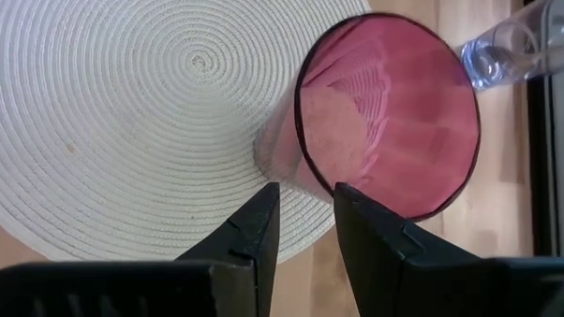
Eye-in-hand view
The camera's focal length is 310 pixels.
Tell me which way, left or right, the TCP should go for the pink tumbler seen at <414, 125>.
Answer:
right
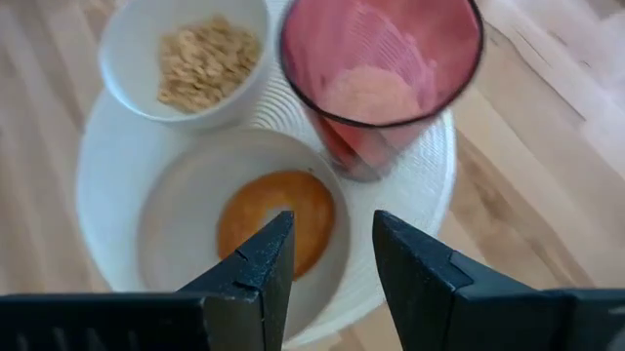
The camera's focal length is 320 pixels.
Tell me which way, left or right, the TCP should go for the pink tumbler seen at <415, 38>.
Answer:
right
